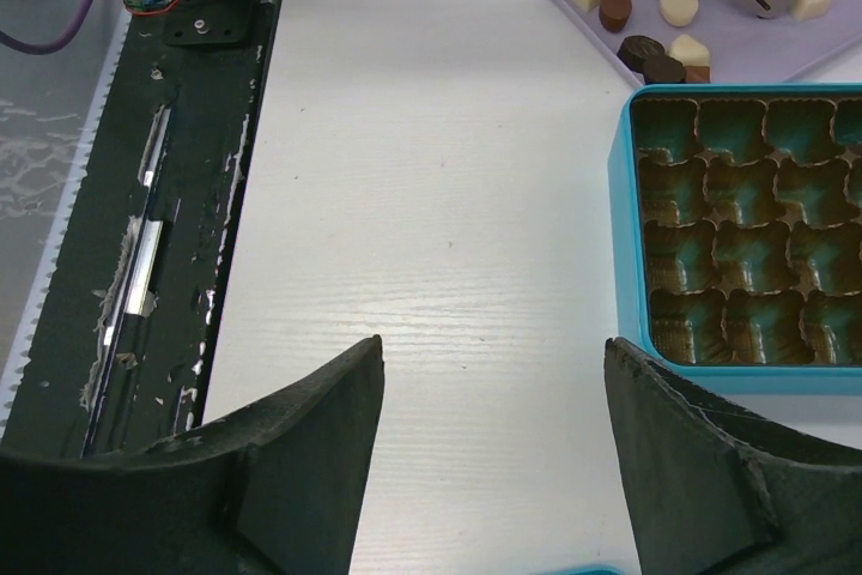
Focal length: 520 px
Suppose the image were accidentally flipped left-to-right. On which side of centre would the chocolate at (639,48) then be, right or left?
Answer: left
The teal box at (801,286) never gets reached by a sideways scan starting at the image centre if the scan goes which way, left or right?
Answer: left
